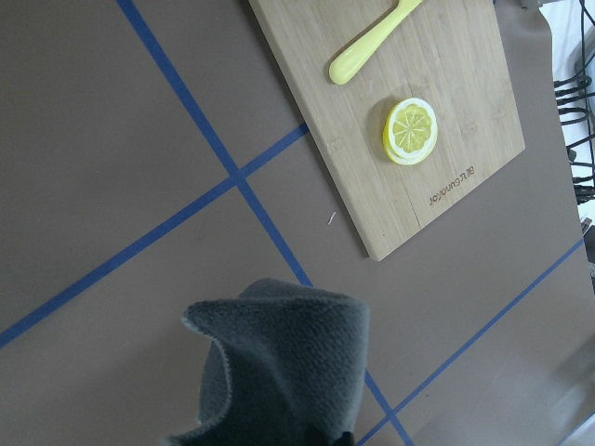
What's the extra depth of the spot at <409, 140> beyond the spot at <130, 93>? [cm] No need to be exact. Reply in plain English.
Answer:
9 cm farther.
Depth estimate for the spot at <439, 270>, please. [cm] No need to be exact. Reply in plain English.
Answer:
Approximately 54 cm.
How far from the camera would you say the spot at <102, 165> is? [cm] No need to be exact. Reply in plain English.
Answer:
It's roughly 34 cm from the lens.
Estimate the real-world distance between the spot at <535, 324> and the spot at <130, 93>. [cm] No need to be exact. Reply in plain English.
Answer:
About 65 cm, straight-line.
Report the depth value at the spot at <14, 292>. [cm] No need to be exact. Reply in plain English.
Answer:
Depth: 34 cm.
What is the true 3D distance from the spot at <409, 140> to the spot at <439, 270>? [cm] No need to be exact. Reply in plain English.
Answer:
Approximately 19 cm.
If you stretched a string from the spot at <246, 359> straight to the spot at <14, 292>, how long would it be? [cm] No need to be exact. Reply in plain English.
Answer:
Around 28 cm, point to point.
